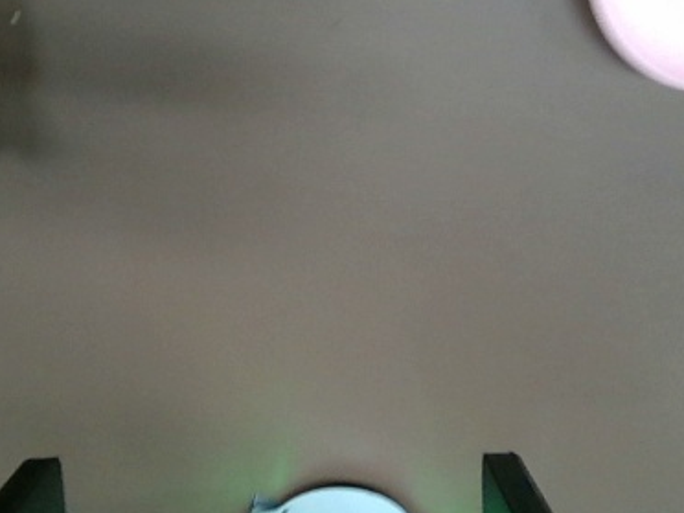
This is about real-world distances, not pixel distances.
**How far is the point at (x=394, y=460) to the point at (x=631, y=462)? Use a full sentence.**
The estimated distance from the point at (x=631, y=462) to the point at (x=394, y=460) is 0.219 metres.

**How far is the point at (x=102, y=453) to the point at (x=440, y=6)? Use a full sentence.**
The estimated distance from the point at (x=440, y=6) to the point at (x=102, y=453) is 0.519 metres.

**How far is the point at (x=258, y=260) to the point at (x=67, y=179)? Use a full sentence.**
The estimated distance from the point at (x=67, y=179) to the point at (x=258, y=260) is 0.158 metres.

